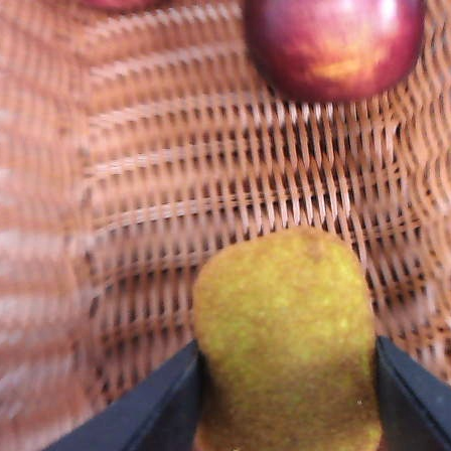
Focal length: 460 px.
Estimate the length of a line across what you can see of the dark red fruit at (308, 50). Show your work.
Physical size ≈ 6.3 cm
Endpoints: (248, 50), (419, 50)
Apparent size = 419 − 248 = 171 px
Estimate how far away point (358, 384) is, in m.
0.108
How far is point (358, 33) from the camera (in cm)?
15.0
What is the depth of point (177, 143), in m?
0.193
